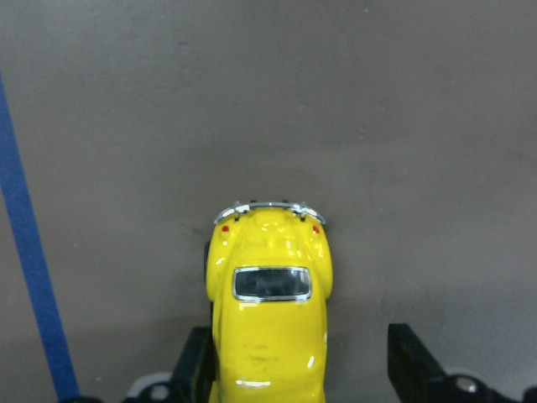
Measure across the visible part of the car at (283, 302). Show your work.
True size ≈ 4.0 cm
Opposite edges: (211, 302), (325, 302)
Size in pixels = 325 - 211 = 114 px
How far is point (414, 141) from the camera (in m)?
0.152
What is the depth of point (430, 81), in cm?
14.8
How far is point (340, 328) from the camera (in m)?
0.167
